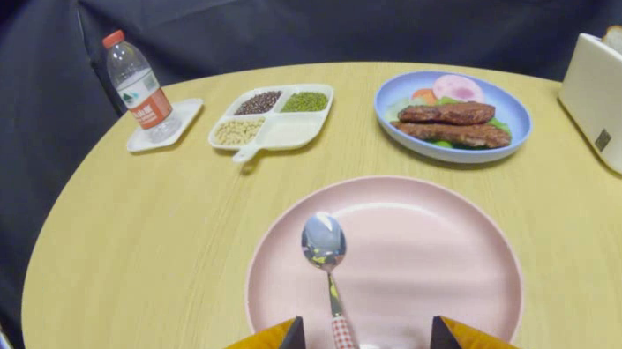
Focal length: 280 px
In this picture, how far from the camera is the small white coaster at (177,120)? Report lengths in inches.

17.1 in.

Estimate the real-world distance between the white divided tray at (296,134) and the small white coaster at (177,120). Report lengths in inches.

9.2 in.

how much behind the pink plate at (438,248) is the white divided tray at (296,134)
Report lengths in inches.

5.8 in.

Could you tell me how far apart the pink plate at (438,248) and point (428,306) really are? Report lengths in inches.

2.2 in.

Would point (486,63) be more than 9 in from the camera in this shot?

Yep.

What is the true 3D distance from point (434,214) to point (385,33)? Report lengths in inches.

21.6 in.

